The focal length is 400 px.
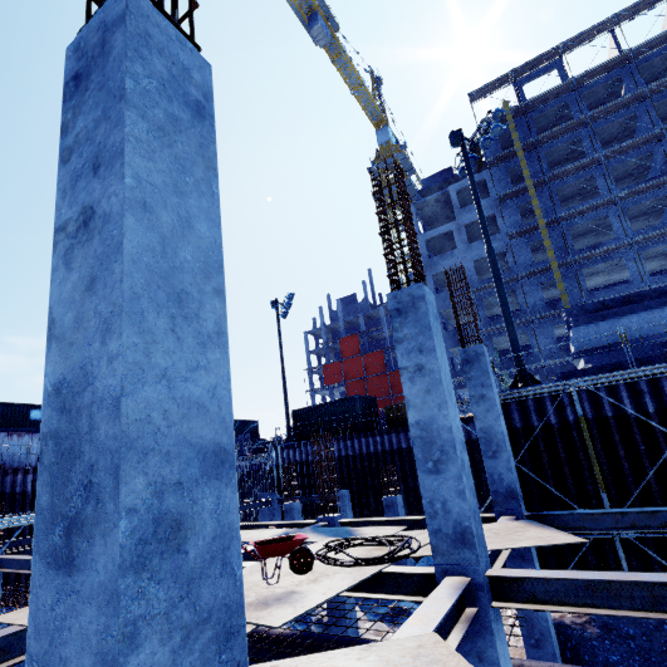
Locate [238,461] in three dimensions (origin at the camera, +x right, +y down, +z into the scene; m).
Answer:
(-9.20, 12.34, 37.29)

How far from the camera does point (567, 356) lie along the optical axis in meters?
34.7

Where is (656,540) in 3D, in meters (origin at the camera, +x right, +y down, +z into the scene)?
(9.01, 5.85, 11.57)

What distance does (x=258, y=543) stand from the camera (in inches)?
227

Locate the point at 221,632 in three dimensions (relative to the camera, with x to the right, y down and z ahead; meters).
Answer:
(-0.46, 1.22, 1.55)

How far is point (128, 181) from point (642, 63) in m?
49.5

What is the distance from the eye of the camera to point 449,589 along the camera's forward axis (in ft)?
15.6

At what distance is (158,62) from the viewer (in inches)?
86.7

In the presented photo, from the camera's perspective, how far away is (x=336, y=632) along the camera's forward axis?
1072cm

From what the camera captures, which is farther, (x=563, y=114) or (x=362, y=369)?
(x=362, y=369)

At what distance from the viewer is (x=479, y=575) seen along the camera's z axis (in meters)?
5.10

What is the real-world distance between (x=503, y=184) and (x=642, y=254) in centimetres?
1319

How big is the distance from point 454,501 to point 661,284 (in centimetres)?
3466

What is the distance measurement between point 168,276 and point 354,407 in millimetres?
25577

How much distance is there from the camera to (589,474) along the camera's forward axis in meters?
12.6

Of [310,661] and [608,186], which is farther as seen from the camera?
[608,186]

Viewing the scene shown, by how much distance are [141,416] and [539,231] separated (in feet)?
138

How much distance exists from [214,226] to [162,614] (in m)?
1.83

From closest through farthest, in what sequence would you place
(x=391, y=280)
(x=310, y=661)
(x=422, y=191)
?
(x=310, y=661) < (x=391, y=280) < (x=422, y=191)

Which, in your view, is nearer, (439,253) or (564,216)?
(564,216)

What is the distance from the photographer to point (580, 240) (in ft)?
134

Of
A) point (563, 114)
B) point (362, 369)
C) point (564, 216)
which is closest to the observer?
point (564, 216)

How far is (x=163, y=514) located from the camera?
1.47 metres
